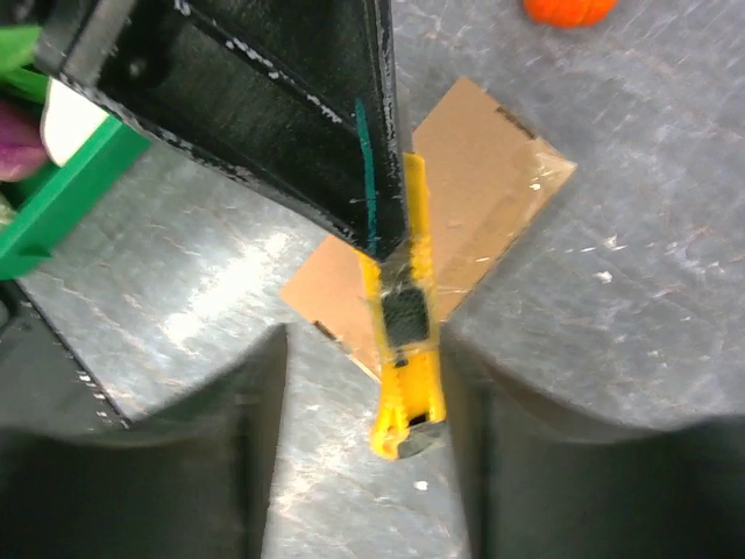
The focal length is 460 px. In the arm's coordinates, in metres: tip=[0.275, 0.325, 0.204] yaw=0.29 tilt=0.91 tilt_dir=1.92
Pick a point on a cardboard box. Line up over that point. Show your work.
Cardboard box: at (492, 174)
Where the gripper would land: (363, 335)
Offset right in the image: about 0.069 m
Offset up in the image: about 0.086 m
Image right, in the arm's axes = (cos(yaw), sin(yaw)) = (cos(0.29), sin(0.29)) = (0.958, 0.286)
Image up, in the arm's axes = (-sin(yaw), cos(yaw)) = (-0.286, 0.958)
Move = offset right * image right + offset up * image up = 0.069 * (0.958, 0.286) + 0.086 * (-0.286, 0.958) = (0.042, 0.102) m
Goal = tip + move = (0.275, 0.325) + (0.042, 0.102) = (0.317, 0.427) m
Length of the move = sqrt(0.042^2 + 0.102^2) = 0.110 m
Already lined up (within 0.02 m)? 0.110 >= 0.02, so no
